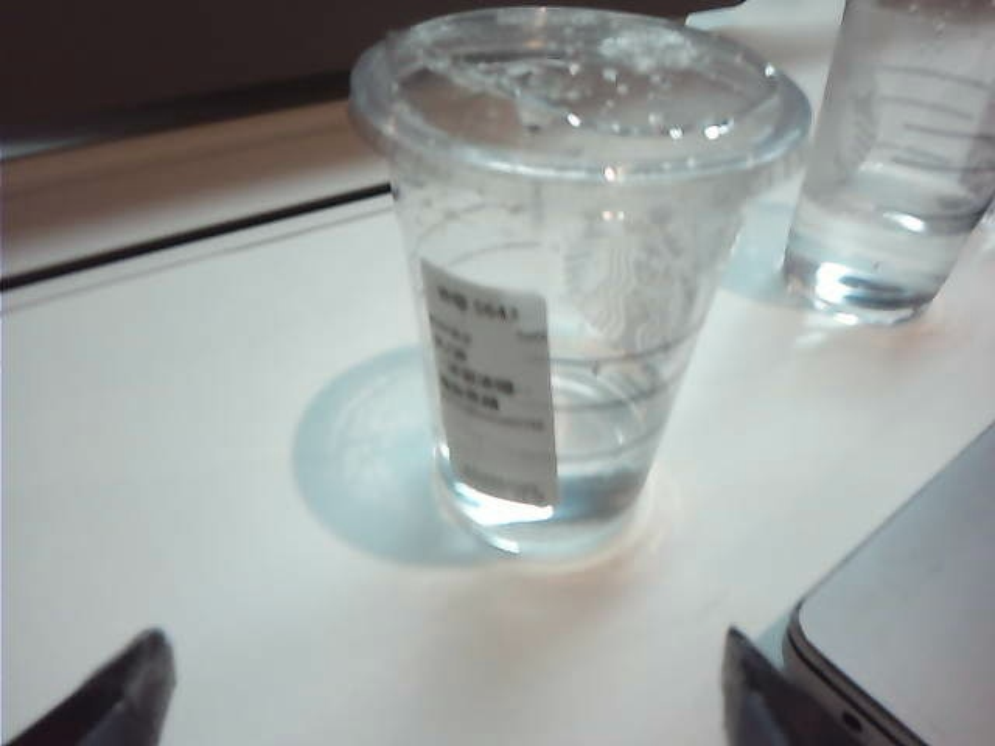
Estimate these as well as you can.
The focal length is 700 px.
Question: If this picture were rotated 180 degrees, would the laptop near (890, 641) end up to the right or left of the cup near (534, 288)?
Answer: left

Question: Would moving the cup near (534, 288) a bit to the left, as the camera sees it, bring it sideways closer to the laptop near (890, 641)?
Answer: no

